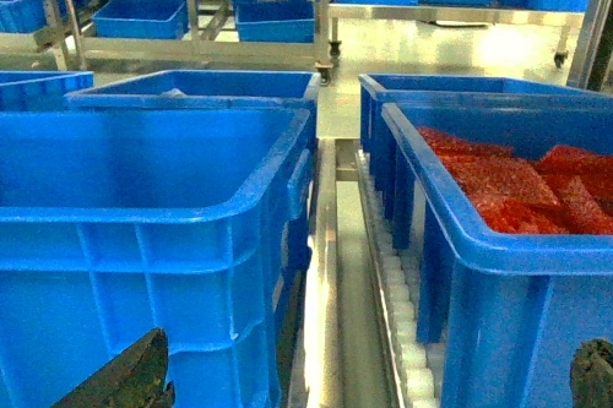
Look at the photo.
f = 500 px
1. How far ahead of the fingertips, along the approach axis, is the box at 110,272 (cm)?
12.1 centimeters.
2. For this image, determine the depth of the shiny divider rail at 318,333. (Unit: cm)
45.3 centimeters.
3. How should I move, left or right, to get my gripper in line with the shiny divider rail at 318,333?
Left.
